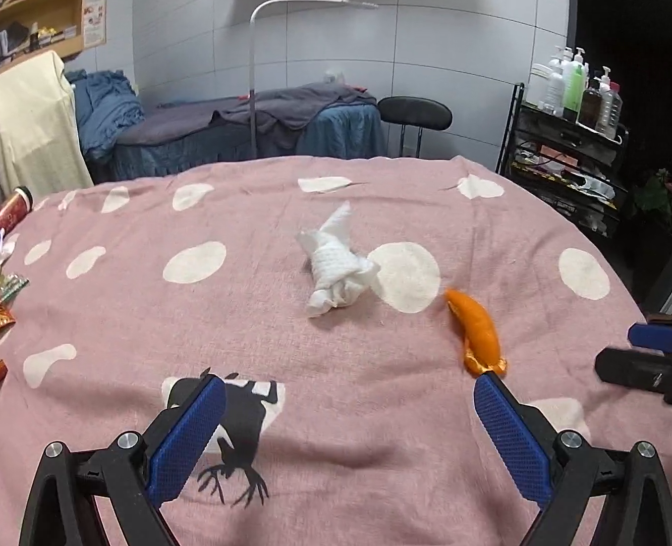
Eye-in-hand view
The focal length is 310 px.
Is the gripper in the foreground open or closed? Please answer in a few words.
It is open.
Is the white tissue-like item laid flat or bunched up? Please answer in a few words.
It is bunched up.
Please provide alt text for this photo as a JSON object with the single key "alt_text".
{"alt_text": "A gripper with blue pads reaches over a pink cloth with pale spots, on which lie a crumpled white item and an elongated orange object."}
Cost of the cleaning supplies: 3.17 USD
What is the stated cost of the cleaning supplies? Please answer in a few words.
3.17 USD
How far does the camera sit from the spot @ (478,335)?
~0.22 m
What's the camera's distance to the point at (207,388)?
~0.10 m
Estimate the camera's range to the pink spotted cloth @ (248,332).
~0.21 m
